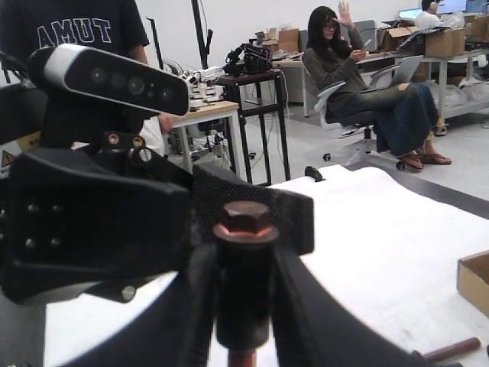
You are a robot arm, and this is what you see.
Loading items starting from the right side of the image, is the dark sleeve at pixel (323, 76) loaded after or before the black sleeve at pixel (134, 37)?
before
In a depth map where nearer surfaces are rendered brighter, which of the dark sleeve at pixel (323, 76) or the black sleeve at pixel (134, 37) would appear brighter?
the black sleeve
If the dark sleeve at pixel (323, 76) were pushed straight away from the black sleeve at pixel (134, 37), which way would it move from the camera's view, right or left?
right
